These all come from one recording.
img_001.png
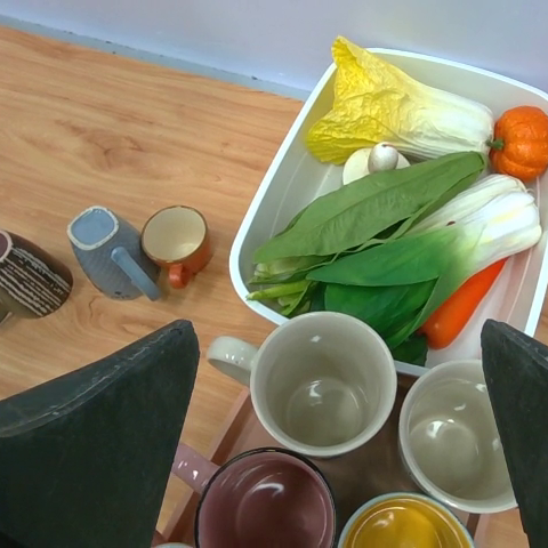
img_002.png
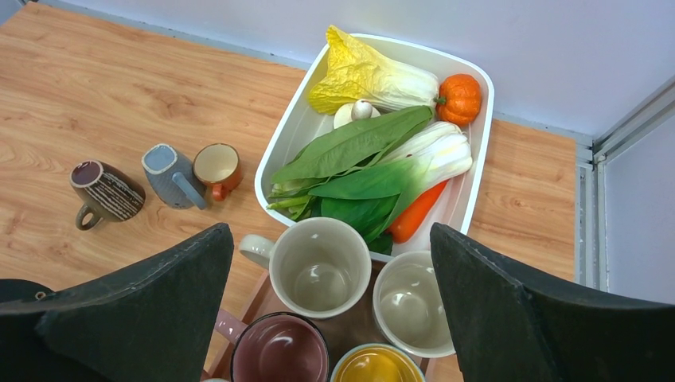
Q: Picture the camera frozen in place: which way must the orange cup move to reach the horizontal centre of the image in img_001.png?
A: Right.
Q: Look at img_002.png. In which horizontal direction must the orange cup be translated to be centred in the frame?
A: Right.
